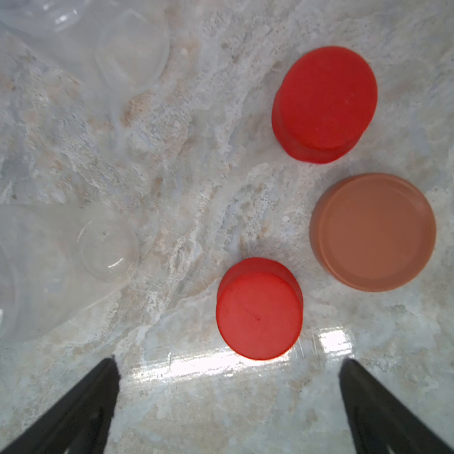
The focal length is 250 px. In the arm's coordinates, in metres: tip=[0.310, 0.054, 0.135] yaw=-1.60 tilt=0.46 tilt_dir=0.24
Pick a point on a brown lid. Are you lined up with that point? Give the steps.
Brown lid: pixel (372, 232)
Spot straight below the gripper: (250, 301)
Offset right in the image ≈ 0.087 m
Offset up in the image ≈ 0.046 m
Image right, in the arm's axes = (cos(yaw), sin(yaw)) = (cos(-1.60), sin(-1.60)) = (-0.029, -1.000)
Image up, in the arm's axes = (-sin(yaw), cos(yaw)) = (1.000, -0.029)
Move = offset right · image right + offset up · image up = 0.087 · (-0.029, -1.000) + 0.046 · (1.000, -0.029) = (0.043, -0.088) m
Goal = tip + move = (0.310, 0.054) + (0.043, -0.088) = (0.353, -0.034) m
Distance to move = √(0.043² + (-0.088)²) = 0.098 m
Lined up (within 0.02 m)? 0.098 ≥ 0.02, so no
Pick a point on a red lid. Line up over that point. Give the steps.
Red lid: pixel (258, 310)
Spot straight below the gripper: (250, 301)
Offset right in the image ≈ 0.006 m
Offset up in the image ≈ -0.007 m
Image right, in the arm's axes = (cos(yaw), sin(yaw)) = (cos(-1.60), sin(-1.60)) = (-0.029, -1.000)
Image up, in the arm's axes = (-sin(yaw), cos(yaw)) = (1.000, -0.029)
Move = offset right · image right + offset up · image up = 0.006 · (-0.029, -1.000) + (-0.007) · (1.000, -0.029) = (-0.007, -0.006) m
Goal = tip + move = (0.310, 0.054) + (-0.007, -0.006) = (0.303, 0.048) m
Distance to move = √((-0.007)² + (-0.006)²) = 0.009 m
Lined up before the move (within 0.02 m)? 0.009 < 0.02, so yes
